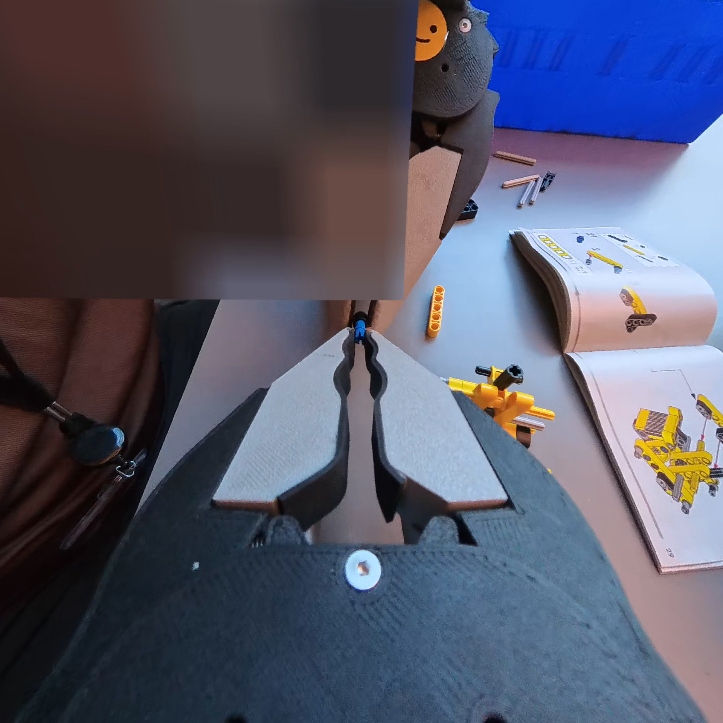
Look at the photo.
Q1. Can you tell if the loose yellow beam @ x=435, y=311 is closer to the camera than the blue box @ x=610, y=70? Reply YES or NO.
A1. YES

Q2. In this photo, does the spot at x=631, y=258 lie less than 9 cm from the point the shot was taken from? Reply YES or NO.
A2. NO

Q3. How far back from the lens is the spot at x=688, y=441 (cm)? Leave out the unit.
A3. 17.3

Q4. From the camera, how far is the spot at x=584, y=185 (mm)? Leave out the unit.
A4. 291

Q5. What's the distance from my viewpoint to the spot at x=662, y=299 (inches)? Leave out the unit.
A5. 7.8

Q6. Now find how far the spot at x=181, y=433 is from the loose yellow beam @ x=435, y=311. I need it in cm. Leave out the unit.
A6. 17.2

